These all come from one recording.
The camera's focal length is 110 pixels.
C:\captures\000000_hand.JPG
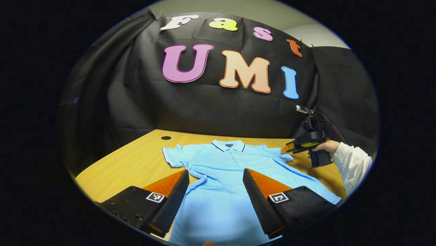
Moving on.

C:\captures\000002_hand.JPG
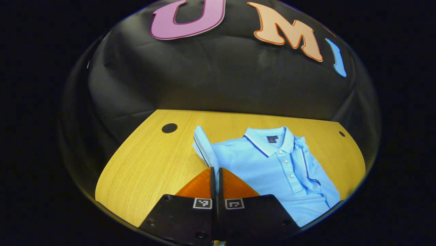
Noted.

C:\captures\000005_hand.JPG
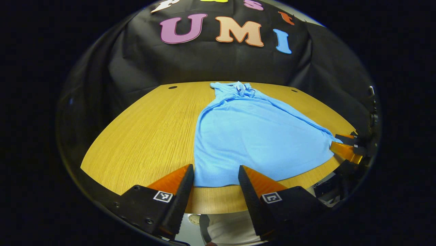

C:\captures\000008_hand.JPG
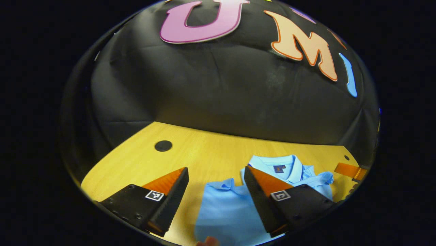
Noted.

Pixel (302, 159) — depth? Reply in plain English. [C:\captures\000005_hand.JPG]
Pixel (302, 159) appears at a camera distance of 15.9 cm.
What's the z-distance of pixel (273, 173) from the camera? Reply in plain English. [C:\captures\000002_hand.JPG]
The camera is separated from pixel (273, 173) by 19.4 cm.
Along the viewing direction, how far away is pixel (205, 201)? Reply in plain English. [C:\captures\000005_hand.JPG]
The range from the camera to pixel (205, 201) is 10.8 cm.
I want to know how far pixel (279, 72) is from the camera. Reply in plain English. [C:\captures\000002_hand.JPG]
The camera depth at pixel (279, 72) is 28.1 cm.
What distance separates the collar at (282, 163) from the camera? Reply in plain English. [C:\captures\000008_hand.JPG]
The distance from the camera to the collar at (282, 163) is 24.4 cm.
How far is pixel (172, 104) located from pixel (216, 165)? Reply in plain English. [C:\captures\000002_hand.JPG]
The direct distance between pixel (172, 104) and pixel (216, 165) works out to 34.3 cm.
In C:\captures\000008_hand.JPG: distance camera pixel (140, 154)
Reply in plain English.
Looking through the camera, pixel (140, 154) is about 22.7 cm away.
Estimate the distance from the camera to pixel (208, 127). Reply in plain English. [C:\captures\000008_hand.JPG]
Seen from the camera, pixel (208, 127) lies at a depth of 35.6 cm.
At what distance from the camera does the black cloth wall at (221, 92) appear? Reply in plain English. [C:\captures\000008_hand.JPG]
The distance between the camera and the black cloth wall at (221, 92) comes out to 29.0 cm.
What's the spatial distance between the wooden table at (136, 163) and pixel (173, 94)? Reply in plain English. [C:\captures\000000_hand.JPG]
The straight-line distance between the wooden table at (136, 163) and pixel (173, 94) is 46.3 cm.
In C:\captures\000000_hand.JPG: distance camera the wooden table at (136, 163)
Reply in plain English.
The image puts the wooden table at (136, 163) at a depth of 24.2 cm.
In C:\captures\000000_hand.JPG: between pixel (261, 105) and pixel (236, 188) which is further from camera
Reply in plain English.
In terms of distance to the camera, between pixel (261, 105) and pixel (236, 188) the larger belongs to pixel (261, 105).
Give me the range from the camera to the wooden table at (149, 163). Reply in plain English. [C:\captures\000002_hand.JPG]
The wooden table at (149, 163) sits 19.7 cm from the camera.
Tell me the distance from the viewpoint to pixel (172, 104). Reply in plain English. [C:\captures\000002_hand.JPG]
Pixel (172, 104) lies at roughly 39.3 cm from the camera.
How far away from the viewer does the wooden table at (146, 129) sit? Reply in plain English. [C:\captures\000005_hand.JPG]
Along the camera's viewing axis, the wooden table at (146, 129) is 22.6 cm out.
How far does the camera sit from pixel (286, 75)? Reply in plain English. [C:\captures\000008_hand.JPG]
The depth of pixel (286, 75) is 23.7 cm.
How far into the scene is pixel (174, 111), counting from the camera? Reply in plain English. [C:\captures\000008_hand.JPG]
The z-distance from the camera to pixel (174, 111) is 33.4 cm.
